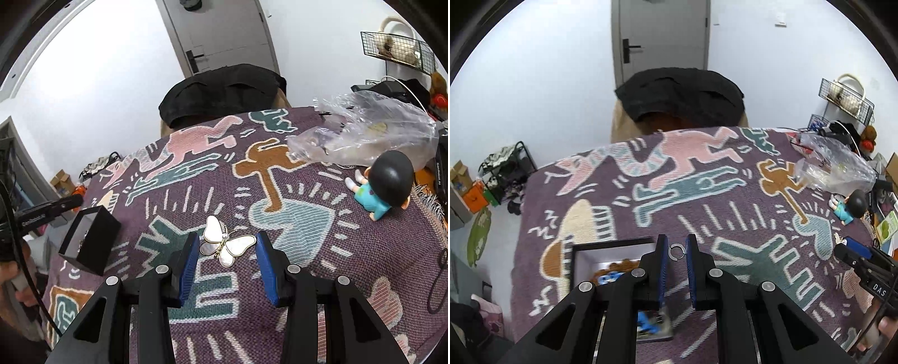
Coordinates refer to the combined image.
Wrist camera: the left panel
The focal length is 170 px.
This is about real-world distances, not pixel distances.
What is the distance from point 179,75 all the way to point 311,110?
1.419m

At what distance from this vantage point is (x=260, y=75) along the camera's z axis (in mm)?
524

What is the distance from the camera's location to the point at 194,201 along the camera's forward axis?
0.283m

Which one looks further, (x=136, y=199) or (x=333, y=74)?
(x=333, y=74)

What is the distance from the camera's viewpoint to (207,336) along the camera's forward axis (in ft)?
0.426

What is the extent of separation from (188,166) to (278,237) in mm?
251

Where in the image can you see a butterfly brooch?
(224, 243)

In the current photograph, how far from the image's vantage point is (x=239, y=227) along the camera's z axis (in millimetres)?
223

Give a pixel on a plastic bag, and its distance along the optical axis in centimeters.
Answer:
[364,134], 17.8 centimeters

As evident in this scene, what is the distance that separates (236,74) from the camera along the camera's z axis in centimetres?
54.2

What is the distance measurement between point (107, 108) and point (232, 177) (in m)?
1.829

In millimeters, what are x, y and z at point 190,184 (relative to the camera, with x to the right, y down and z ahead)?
(-69, -15, 319)

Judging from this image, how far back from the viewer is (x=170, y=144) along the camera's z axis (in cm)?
44.8

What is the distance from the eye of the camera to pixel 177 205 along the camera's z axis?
11.38 inches

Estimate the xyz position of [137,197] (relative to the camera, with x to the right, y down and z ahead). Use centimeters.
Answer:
(-19.5, 1.1, 34.4)

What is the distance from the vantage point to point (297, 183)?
0.812ft

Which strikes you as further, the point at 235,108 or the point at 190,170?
the point at 235,108

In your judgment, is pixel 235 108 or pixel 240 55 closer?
pixel 235 108

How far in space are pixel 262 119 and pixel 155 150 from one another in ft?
1.010
